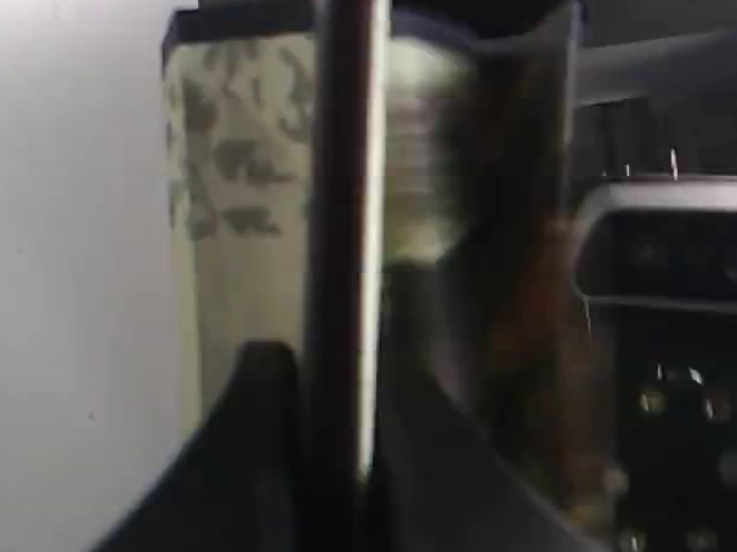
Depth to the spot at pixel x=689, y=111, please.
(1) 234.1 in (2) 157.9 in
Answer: (1)
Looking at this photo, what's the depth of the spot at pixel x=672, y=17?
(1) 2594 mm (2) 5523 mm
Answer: (2)
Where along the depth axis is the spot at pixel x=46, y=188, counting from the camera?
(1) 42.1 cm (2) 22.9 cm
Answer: (1)
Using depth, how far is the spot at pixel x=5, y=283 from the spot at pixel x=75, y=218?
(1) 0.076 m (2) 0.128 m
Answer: (1)
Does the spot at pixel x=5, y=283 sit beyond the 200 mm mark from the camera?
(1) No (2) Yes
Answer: (2)
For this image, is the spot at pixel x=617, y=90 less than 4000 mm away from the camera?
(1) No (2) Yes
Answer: (1)
